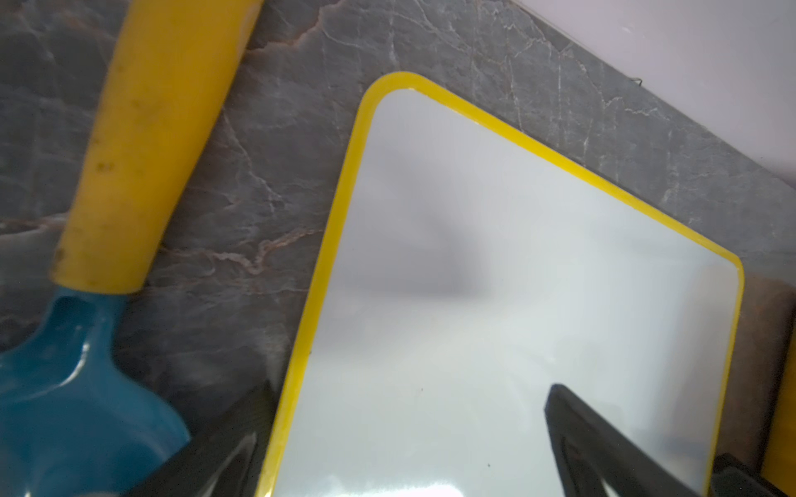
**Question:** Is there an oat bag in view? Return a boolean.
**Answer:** false

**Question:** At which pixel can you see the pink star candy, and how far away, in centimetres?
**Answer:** not visible

